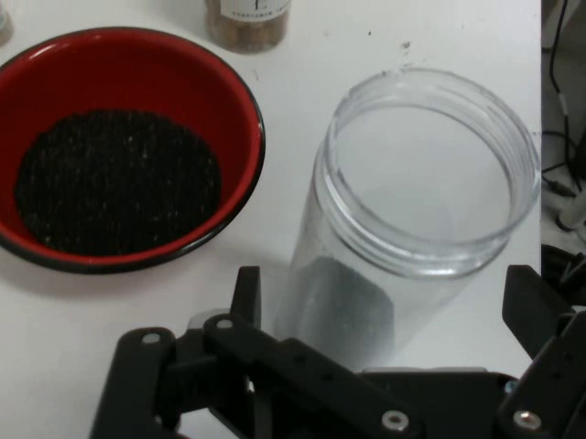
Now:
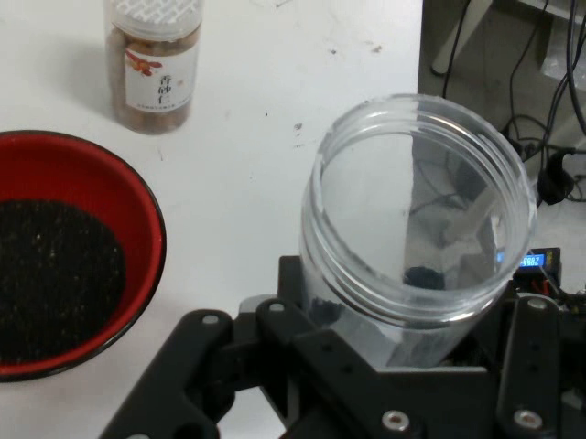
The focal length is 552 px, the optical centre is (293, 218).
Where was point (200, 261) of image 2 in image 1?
[300, 180]
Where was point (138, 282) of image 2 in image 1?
[235, 183]
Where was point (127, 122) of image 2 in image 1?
[221, 39]
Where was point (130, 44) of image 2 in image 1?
out of view
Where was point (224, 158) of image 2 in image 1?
[324, 78]
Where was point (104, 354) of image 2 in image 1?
[199, 270]
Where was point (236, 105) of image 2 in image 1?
[336, 25]
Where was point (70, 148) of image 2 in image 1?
[163, 44]
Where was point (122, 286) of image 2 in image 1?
[217, 197]
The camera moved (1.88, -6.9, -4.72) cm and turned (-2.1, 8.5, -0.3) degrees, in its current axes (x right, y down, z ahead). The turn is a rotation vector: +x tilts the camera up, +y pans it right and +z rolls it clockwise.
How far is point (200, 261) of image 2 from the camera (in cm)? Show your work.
In image 1: (300, 180)
Lens distortion: small
Without the rotation = (300, 180) rotated by (2.1, -8.5, 0.3) degrees = (218, 159)
Parallax in y = 159 - 261 = -102 px
Pixels from centre = 159 - 218 = -59 px
Depth = (focal length * move down - pixels from centre * move ahead) / parallax = (552 * (-6.9) - (-59) * (-4.72)) / (-102) = (-3808.8 - 278.48) / (-102) = -4087.28 / (-102) = 40.1 cm
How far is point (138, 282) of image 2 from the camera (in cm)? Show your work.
In image 1: (235, 183)
Lens distortion: small
Without the rotation = (235, 183) rotated by (2.1, -8.5, 0.3) degrees = (150, 161)
Parallax in y = 161 - 282 = -121 px
Pixels from centre = 161 - 218 = -57 px
Depth = (focal length * move down - pixels from centre * move ahead) / parallax = (552 * (-6.9) - (-57) * (-4.72)) / (-121) = (-3808.8 - 269.04) / (-121) = -4077.84 / (-121) = 33.7 cm
